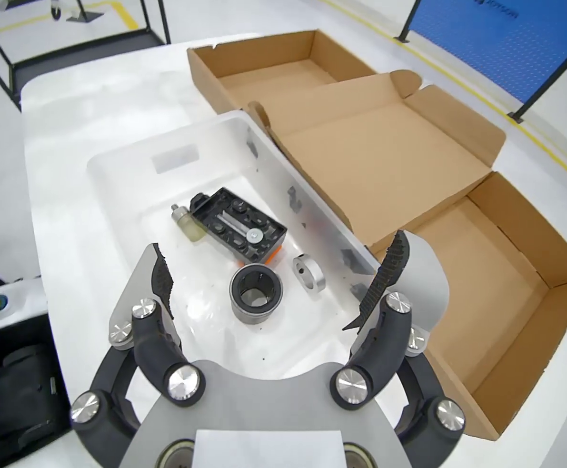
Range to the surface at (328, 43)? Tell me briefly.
The depth of the surface at (328, 43) is 51.9 centimeters.
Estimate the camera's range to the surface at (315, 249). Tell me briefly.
From where the picture was taken, the surface at (315, 249) is about 29.5 centimeters away.
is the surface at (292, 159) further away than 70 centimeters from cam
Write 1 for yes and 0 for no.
0
